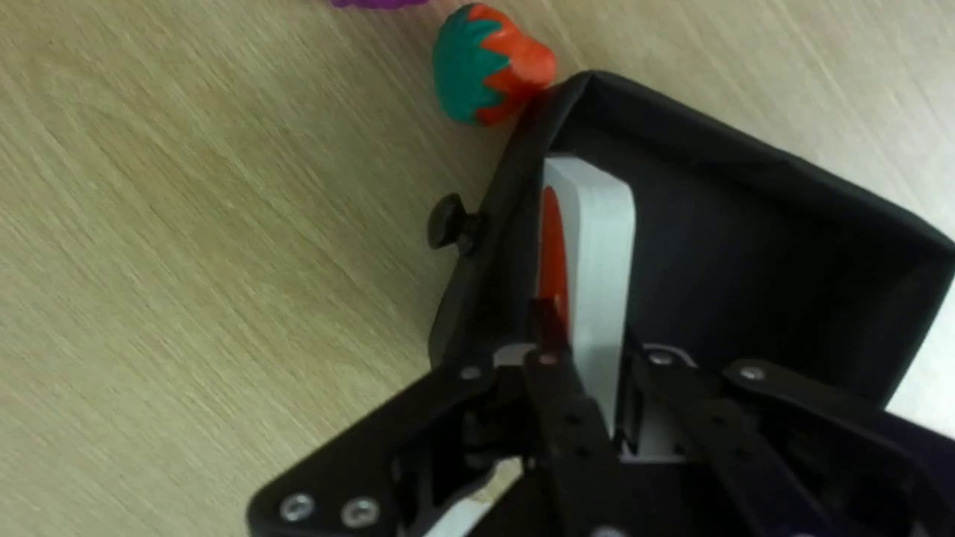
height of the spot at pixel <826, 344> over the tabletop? It's 0.9 in up.
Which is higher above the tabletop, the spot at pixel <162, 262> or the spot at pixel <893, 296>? It's the spot at pixel <893, 296>.
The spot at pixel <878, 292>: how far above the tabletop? It's 1.5 in up.
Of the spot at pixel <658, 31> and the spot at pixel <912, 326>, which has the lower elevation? The spot at pixel <658, 31> is lower.
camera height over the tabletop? The camera is at 9.9 in.
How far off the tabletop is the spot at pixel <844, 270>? Its height is 0.6 in.
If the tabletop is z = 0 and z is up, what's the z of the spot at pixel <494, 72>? Its height is 1.7 in.
